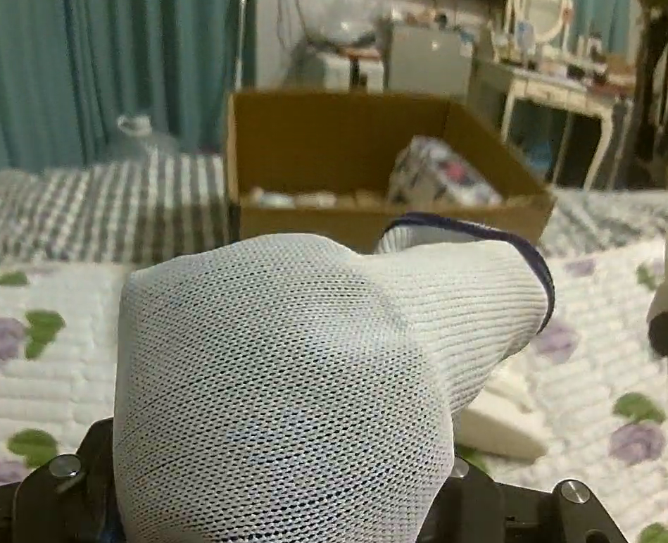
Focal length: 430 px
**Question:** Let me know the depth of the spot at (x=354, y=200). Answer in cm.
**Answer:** It's roughly 43.0 centimeters from the lens.

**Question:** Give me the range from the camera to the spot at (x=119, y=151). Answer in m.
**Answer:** Roughly 1.386 meters.

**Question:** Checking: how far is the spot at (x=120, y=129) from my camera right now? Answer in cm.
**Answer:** It's about 134.7 centimeters away.

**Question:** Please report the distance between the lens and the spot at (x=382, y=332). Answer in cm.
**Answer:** It's 7.5 centimeters away.

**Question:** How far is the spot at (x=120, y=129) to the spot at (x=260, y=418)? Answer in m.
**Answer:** approx 1.570 meters

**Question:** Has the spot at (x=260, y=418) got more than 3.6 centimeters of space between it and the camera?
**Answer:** Yes

